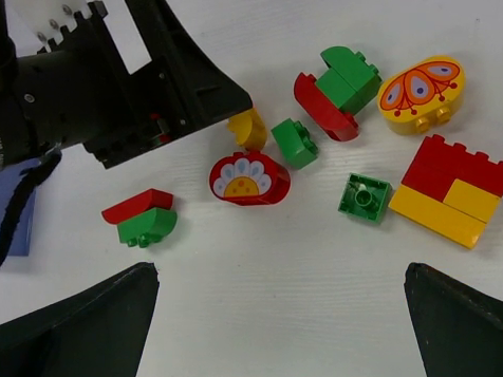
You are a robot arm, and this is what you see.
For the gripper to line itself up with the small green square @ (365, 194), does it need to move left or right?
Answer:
Right
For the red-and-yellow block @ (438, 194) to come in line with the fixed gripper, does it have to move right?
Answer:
No
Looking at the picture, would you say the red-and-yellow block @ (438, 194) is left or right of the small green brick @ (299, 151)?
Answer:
Right
